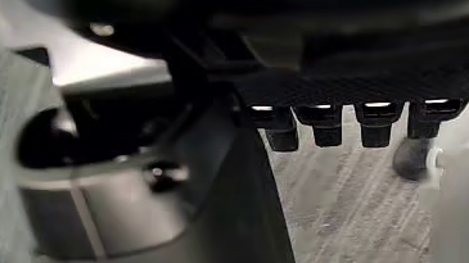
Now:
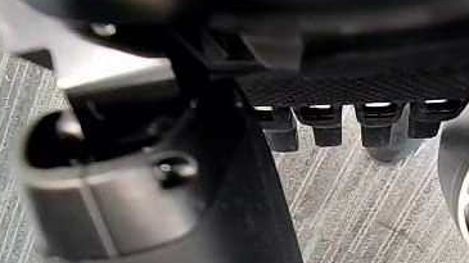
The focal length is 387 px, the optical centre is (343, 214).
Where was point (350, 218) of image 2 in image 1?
[373, 236]
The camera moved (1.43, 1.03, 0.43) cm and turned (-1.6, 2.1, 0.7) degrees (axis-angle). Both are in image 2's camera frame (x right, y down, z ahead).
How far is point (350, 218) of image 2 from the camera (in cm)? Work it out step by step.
In image 1: (373, 236)
Lens distortion: small
Corrected for the turn = (373, 236) rotated by (1.6, -2.1, -0.7) degrees = (359, 225)
Shift in x = 359 - 350 = 9 px, too small to triangulate
Estimated depth: about 60.5 cm
